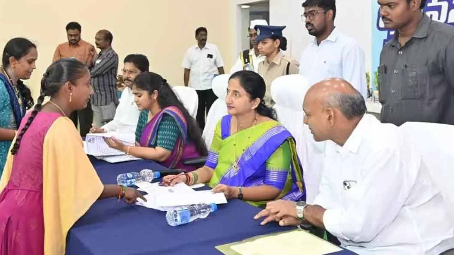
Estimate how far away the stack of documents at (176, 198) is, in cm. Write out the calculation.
Endpoints: (137, 199), (227, 201)
Physical span ≈ 33.5 cm
Apparent span = √((227 − 137)² + (201 − 199)²) = 90 px
Focal length ≈ 470 px
Depth = focal length × physical span ÷ apparent span = 470 × 33.5 ÷ 90 = 174.9 cm
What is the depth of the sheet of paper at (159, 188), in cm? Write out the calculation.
Endpoints: (137, 189), (193, 189)
Physical span ≈ 23.1 cm
Apparent span = 193 − 137 = 56 px
Depth = focal length × physical span ÷ apparent span = 470 × 23.1 ÷ 56 = 193.9 cm
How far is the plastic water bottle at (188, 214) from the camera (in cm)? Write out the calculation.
Endpoints: (166, 219), (217, 207)
Physical span ≈ 17.7 cm
Apparent span = √((217 − 166)² + (219 − 207)²) = 52 px
Depth = focal length × physical span ÷ apparent span = 470 × 17.7 ÷ 52 = 160.0 cm
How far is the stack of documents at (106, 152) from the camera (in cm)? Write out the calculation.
Endpoints: (83, 147), (134, 144)
Physical span ≈ 28.5 cm
Apparent span = √((134 − 83)² + (147 − 144)²) = 51 px
Depth = focal length × physical span ÷ apparent span = 470 × 28.5 ÷ 51 = 262.6 cm
